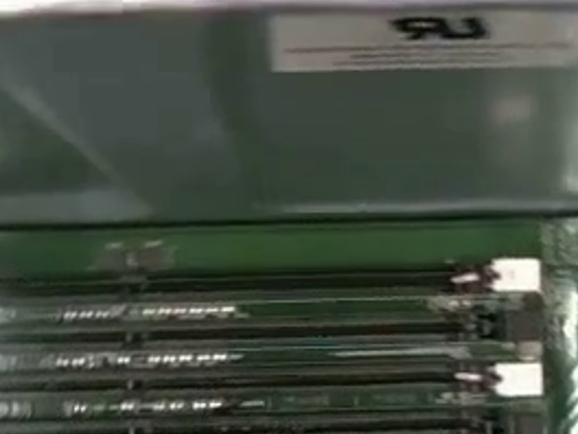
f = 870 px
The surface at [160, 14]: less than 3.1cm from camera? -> No
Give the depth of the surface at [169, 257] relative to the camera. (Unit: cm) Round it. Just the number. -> 19
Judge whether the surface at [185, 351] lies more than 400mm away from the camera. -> No
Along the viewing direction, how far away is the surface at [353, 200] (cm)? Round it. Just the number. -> 18
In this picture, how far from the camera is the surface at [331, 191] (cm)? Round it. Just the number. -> 17
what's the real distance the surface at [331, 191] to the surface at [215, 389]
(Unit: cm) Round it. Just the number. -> 5
